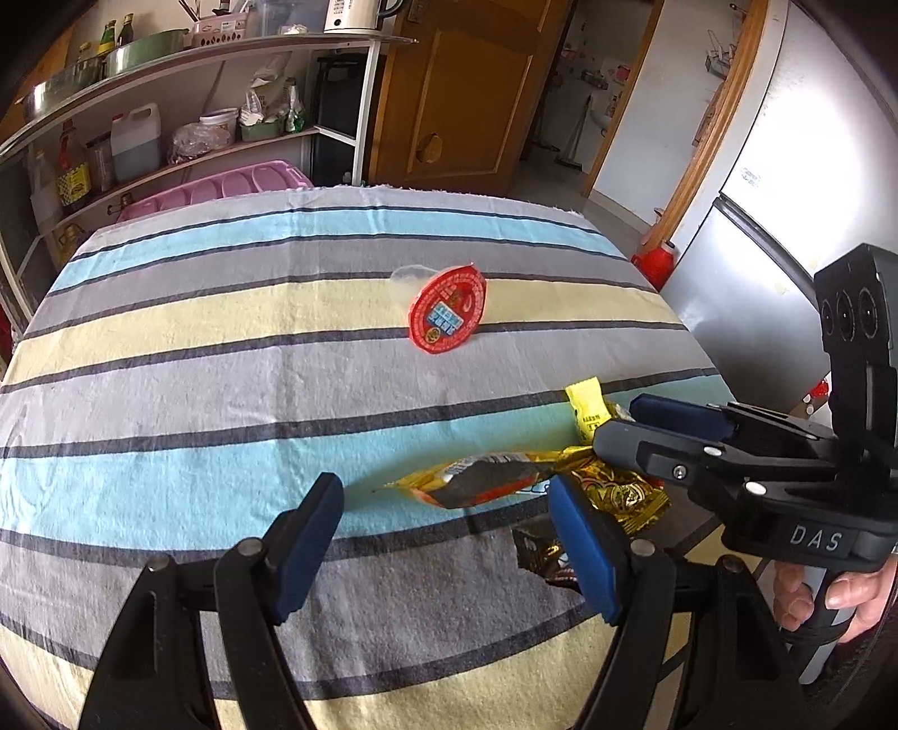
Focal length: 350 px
<question>For a 2cm opening, is the red foil lid narrow enough? Return a boolean.</question>
<answer>false</answer>
<question>What is the true 3D distance from the red foil lid at (447, 310) to the pink tray at (266, 176)? Tell me briefly.</question>
<answer>distance from the red foil lid at (447, 310) to the pink tray at (266, 176) is roughly 87.3cm</answer>
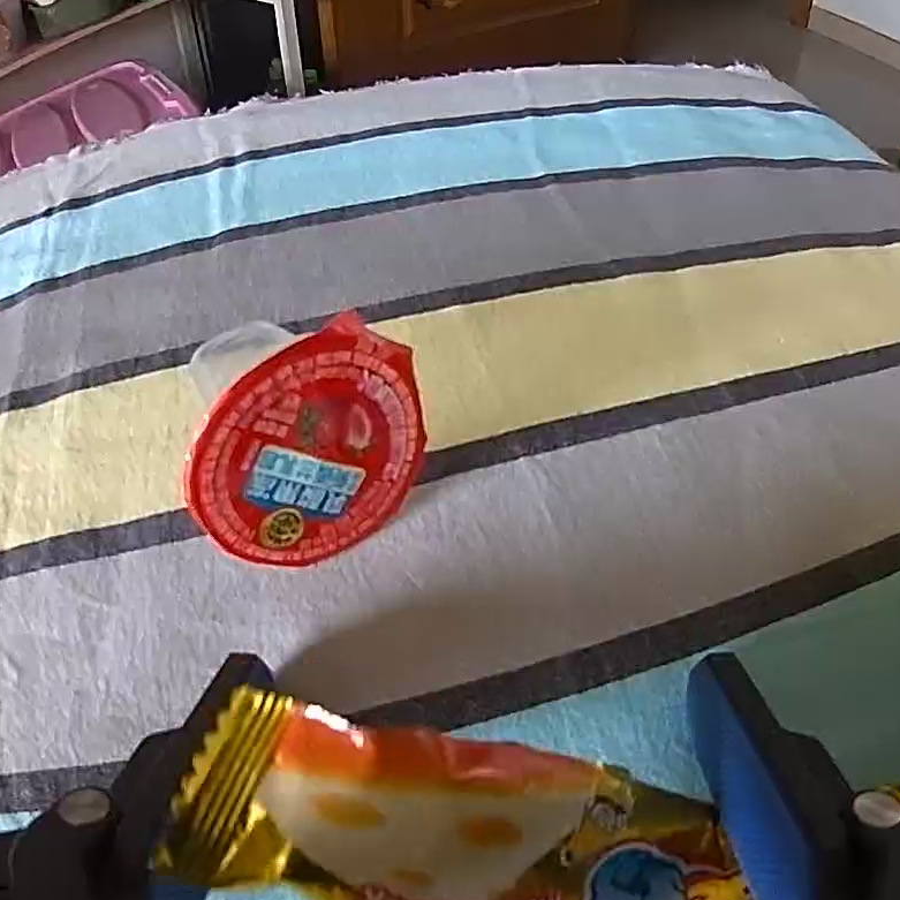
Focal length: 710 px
<question>What is the true 3D distance from the gold snack wrapper at (509, 854) to the pink tray at (119, 99)? Tell me briefly.</question>
<answer>distance from the gold snack wrapper at (509, 854) to the pink tray at (119, 99) is roughly 91.8cm</answer>
